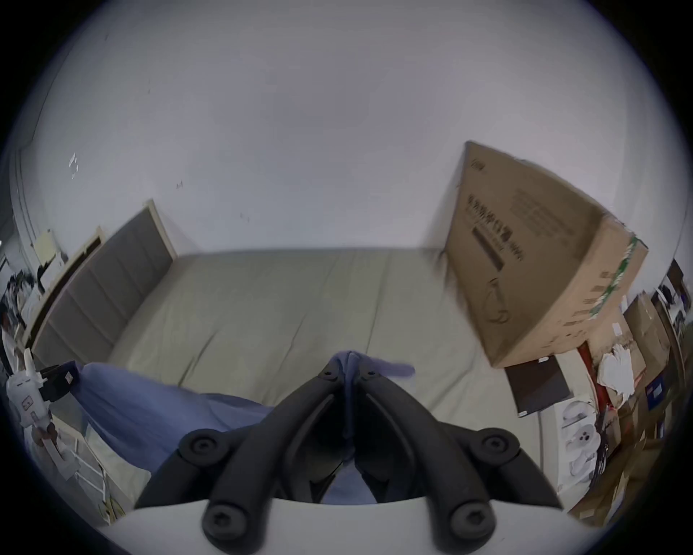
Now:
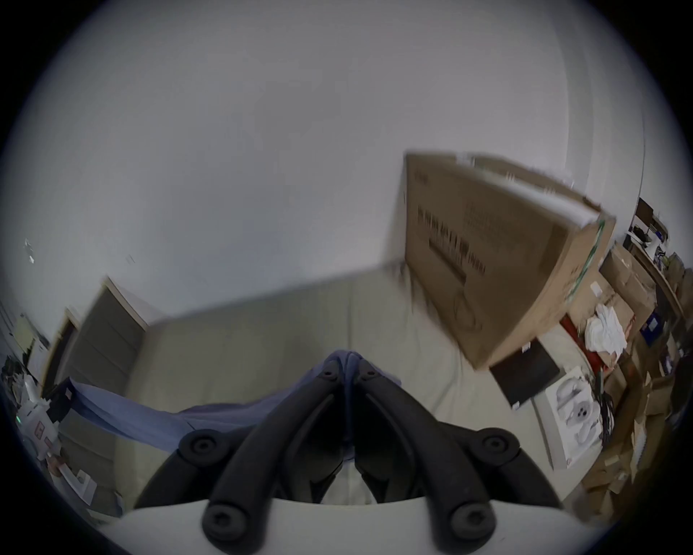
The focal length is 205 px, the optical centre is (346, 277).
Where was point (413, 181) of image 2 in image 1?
[468, 172]
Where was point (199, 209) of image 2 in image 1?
[263, 151]
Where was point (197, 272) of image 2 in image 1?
[243, 211]
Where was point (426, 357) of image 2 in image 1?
[447, 338]
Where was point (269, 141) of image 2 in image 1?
[344, 104]
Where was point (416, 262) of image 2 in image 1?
[455, 251]
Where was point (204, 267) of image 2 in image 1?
[252, 208]
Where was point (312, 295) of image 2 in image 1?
[349, 257]
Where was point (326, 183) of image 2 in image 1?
[388, 154]
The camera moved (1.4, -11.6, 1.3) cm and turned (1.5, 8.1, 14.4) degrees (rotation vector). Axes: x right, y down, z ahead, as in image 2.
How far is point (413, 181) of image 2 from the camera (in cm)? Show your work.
In image 1: (468, 172)
Lens distortion: too large to triangulate
Estimated depth ~ 64.3 cm
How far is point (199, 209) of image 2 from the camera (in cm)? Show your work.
In image 1: (263, 151)
Lens distortion: too large to triangulate
Estimated depth ~ 57.7 cm
